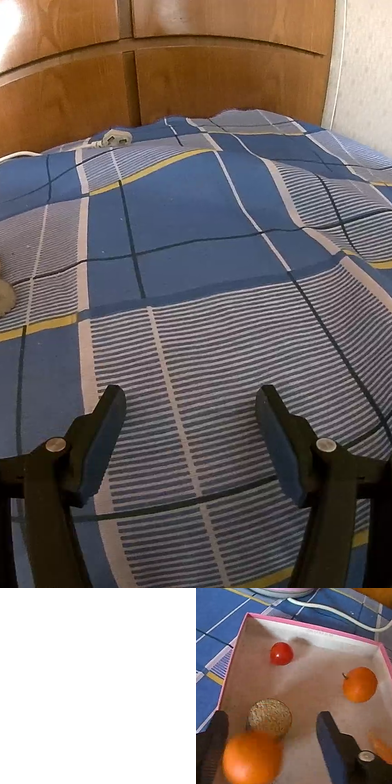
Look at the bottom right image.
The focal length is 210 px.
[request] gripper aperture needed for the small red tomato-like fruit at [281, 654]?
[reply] Somewhere near 2.5 centimeters.
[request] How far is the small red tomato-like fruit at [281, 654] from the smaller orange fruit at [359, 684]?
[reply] Close to 8.8 centimeters.
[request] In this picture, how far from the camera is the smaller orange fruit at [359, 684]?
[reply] I'd estimate 19.7 centimeters.
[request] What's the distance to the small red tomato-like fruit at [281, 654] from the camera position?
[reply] I'd estimate 22.3 centimeters.
